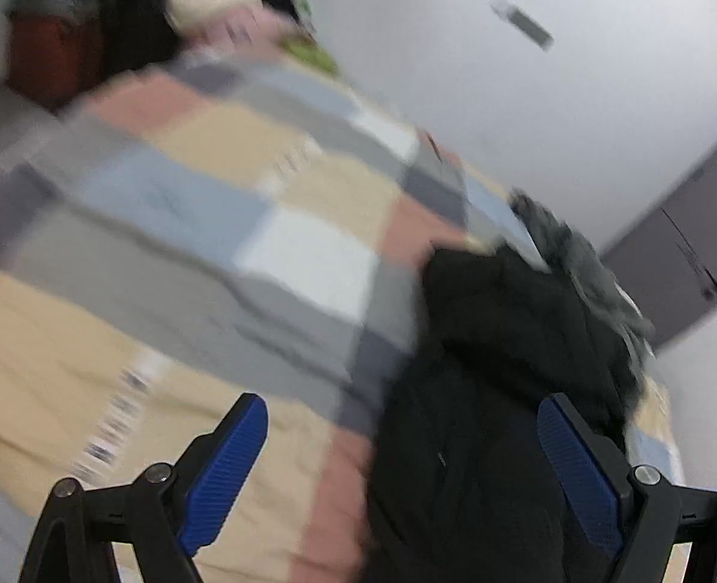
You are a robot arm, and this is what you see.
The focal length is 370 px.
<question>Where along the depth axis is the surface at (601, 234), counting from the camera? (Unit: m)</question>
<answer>2.01</answer>
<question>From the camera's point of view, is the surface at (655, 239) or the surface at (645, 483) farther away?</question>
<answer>surface at (655, 239)</answer>
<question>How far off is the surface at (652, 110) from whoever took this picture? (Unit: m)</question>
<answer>1.39</answer>
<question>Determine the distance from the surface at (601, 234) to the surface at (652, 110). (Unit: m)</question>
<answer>0.90</answer>
